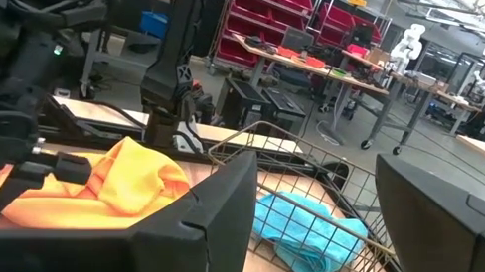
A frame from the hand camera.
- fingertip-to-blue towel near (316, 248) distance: 39.8 centimetres
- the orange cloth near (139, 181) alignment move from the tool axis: Left 22.0 centimetres, then down 20.4 centimetres
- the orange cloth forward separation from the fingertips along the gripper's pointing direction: 29.6 centimetres
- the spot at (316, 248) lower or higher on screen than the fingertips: Lower
